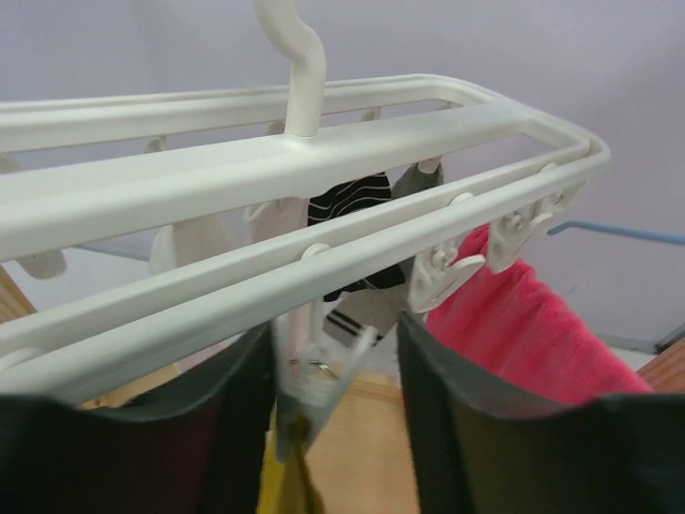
Depth reading at the spot at (460, 427)? Give it in millimeters. -> 65
Would you say the spot at (179, 302) or the spot at (361, 433) is farther from the camera? -> spot at (361, 433)
Say the depth of the spot at (321, 442). Give it in millimeters. -> 539
In three-dimensional space, how far apart are the spot at (321, 442) and the spot at (361, 433)? Give it in millimeters. -> 54
Which sits further from the lens, the spot at (420, 471) or the spot at (90, 123)? -> spot at (90, 123)
